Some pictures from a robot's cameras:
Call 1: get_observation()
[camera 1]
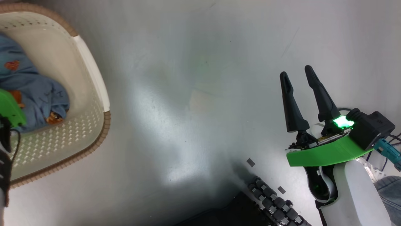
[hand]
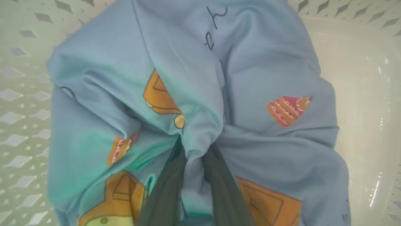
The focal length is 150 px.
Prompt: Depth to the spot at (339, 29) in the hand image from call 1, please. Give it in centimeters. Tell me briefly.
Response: Close to 8.8 centimetres.

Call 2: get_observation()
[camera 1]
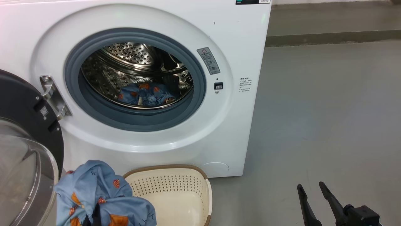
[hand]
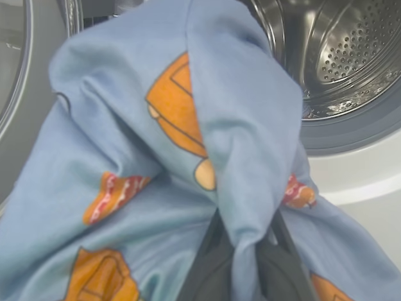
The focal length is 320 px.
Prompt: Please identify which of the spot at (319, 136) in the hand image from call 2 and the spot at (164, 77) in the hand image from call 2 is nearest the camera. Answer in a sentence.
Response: The spot at (164, 77) in the hand image from call 2 is closer to the camera.

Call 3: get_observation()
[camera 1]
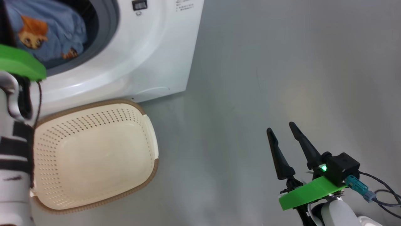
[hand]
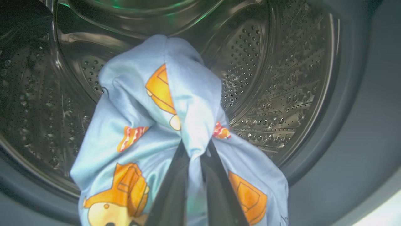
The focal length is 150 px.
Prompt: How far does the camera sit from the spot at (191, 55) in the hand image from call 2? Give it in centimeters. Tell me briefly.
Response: It's about 7.9 centimetres away.

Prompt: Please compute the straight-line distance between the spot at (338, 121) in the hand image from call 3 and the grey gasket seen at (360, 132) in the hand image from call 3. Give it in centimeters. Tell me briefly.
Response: My estimate is 1.8 centimetres.

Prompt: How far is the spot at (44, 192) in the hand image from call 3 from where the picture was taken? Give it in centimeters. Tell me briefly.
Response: Approximately 15.1 centimetres.

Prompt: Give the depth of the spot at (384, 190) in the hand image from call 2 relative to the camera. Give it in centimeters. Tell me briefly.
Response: 40.3 centimetres or so.

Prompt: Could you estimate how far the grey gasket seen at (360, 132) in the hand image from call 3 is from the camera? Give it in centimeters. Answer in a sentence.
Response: The camera is 10.1 centimetres from the grey gasket seen at (360, 132) in the hand image from call 3.

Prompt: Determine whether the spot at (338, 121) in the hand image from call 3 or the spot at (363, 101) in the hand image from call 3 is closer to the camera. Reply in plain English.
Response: The spot at (363, 101) in the hand image from call 3, by the look of it.

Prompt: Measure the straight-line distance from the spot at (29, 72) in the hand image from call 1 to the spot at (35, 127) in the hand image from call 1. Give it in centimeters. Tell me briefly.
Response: Just about 3.5 centimetres.

